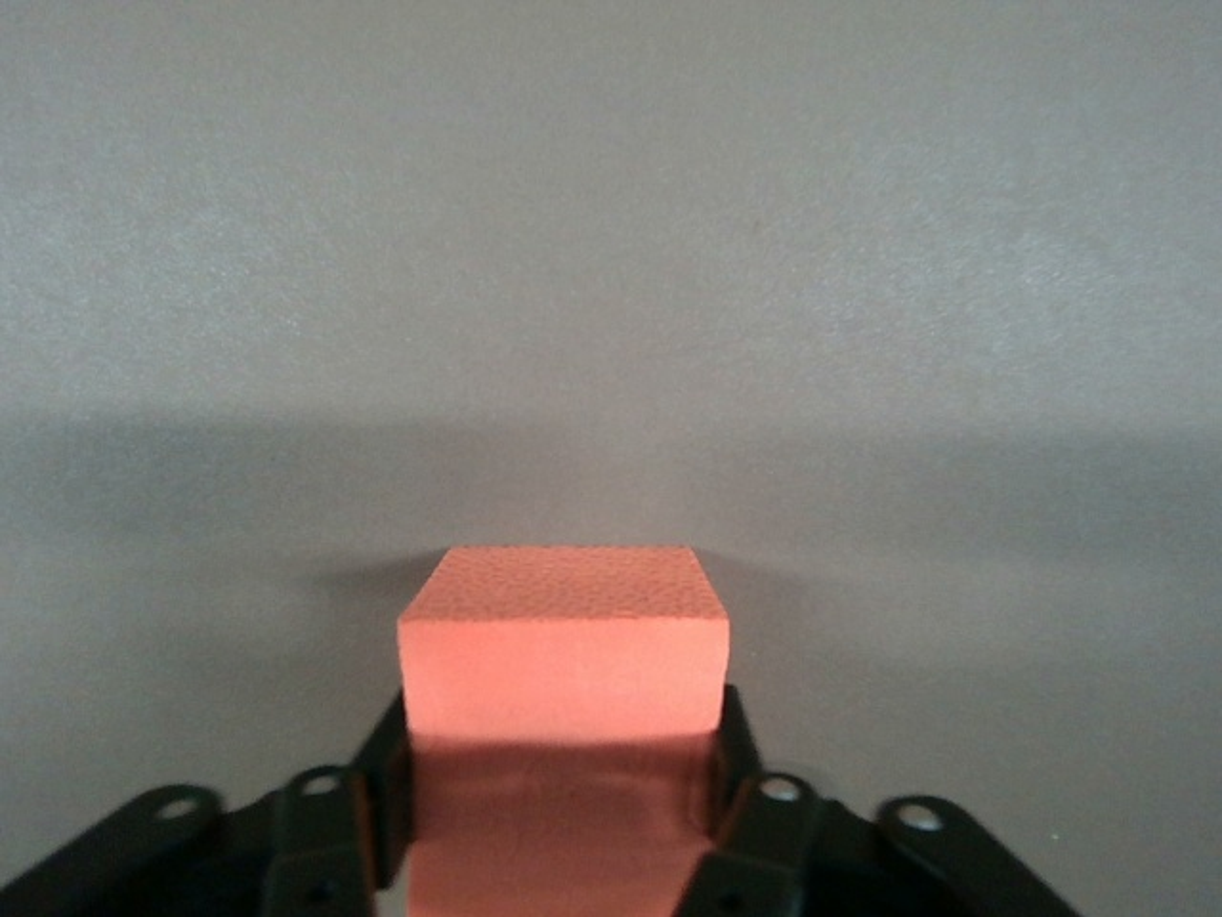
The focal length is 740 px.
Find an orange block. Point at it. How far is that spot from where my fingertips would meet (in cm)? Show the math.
Where the fingertips would meet: at (570, 746), depth: about 16.4 cm
Orange block: at (566, 667), depth: about 13.2 cm
Forward = object depth - fingertip depth = 13.2 - 16.4 = -3.2 cm
Right of the fingertips: about 0.1 cm
Down from the fingertips: about -2.6 cm
Straight-line distance = sqrt(forward^2 + right^2 + down^2) = sqrt((-3.2)^2 + 0.1^2 + (-2.6)^2) = 4.1 cm
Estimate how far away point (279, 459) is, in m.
0.180
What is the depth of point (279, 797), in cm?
11.2
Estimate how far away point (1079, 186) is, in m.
0.176
